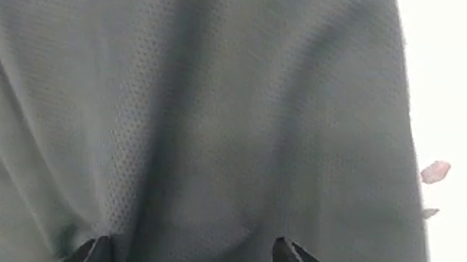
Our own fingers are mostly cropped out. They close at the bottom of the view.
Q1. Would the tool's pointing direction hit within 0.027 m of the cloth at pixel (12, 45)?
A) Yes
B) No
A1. B) No

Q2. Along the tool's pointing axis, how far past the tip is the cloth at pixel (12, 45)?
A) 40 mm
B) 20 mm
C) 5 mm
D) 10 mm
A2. A) 40 mm

